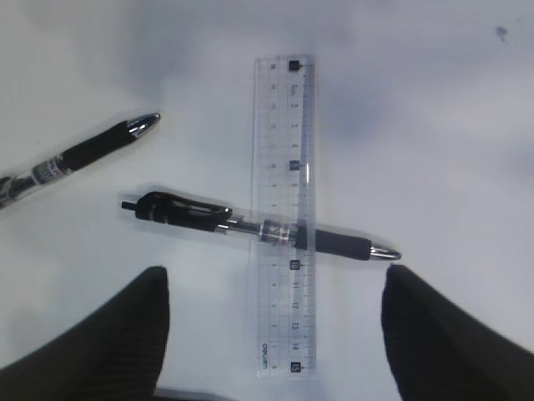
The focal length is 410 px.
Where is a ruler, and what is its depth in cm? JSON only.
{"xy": [282, 173], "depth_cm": 21.2}
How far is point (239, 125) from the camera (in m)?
0.211
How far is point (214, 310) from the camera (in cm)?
22.4
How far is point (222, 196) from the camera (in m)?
0.216
